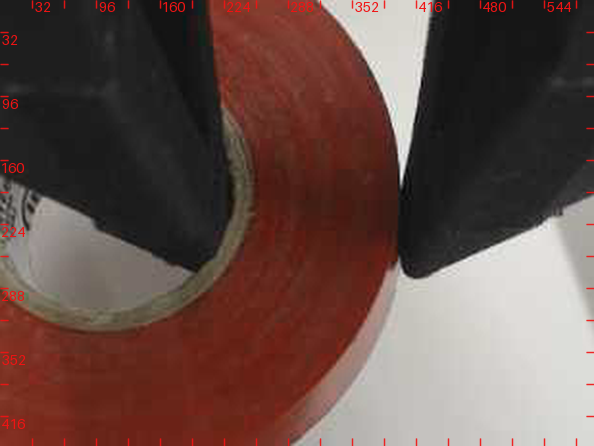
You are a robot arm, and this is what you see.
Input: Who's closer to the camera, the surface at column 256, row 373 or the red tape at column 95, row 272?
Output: the surface at column 256, row 373
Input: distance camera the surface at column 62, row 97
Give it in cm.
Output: ~9.4 cm
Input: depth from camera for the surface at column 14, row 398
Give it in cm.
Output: ~13.9 cm
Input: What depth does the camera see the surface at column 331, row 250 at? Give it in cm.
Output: ~14.1 cm
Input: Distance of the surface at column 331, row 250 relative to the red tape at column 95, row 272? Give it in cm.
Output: ~5.8 cm
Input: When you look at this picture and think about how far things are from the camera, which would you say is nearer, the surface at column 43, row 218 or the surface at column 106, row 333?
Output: the surface at column 106, row 333
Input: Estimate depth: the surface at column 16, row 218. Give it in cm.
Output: ~15.9 cm
